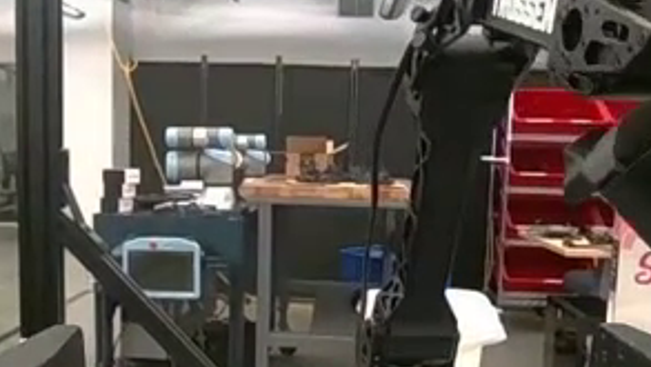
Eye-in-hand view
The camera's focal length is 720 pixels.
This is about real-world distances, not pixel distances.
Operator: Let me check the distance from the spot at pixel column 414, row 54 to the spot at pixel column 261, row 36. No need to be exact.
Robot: 13 feet
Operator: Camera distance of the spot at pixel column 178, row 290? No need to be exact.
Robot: 8 feet
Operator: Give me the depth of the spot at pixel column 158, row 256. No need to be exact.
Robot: 8 feet
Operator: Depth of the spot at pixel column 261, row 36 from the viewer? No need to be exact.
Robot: 15 feet
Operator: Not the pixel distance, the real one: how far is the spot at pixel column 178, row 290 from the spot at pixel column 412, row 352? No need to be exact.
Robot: 6 feet
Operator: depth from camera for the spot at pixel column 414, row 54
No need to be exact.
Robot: 2 feet
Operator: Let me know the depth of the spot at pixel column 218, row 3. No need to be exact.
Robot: 15 feet
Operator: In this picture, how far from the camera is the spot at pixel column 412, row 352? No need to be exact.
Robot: 2 feet
